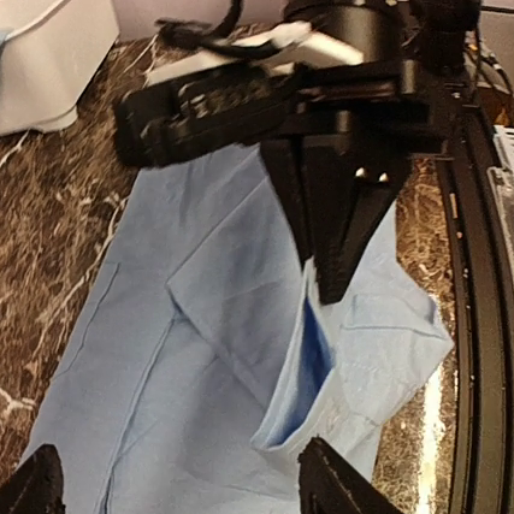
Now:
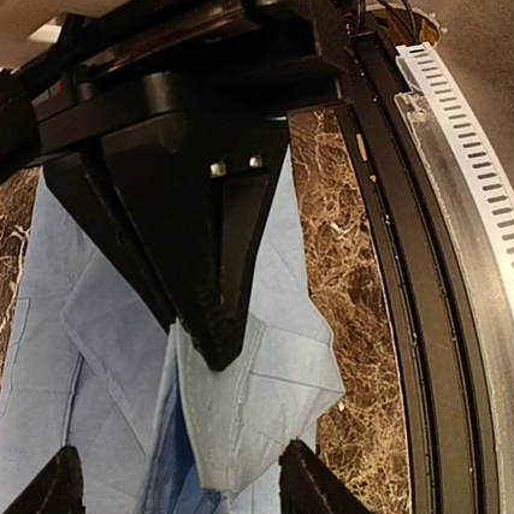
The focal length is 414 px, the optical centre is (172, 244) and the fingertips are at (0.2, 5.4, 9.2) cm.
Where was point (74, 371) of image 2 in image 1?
[157, 341]
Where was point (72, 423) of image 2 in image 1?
[146, 392]
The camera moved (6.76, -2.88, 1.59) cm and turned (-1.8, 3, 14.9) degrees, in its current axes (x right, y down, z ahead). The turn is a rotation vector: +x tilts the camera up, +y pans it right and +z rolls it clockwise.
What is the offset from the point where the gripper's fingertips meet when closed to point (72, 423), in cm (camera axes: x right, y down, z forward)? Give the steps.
Same point in image 1: (146, 392)
Lens distortion: too large to triangulate
Depth ≈ 29.0 cm
Right of the camera ≈ -7.6 cm
Down from the camera ≈ 13.7 cm
From the fingertips = (right, down, depth) − fingertips = (-7.6, 13.7, 29.0) − (0.2, 5.4, 9.2) = (-7.8, 8.3, 19.8) cm
If I closed now, would that point be between the fingertips? no
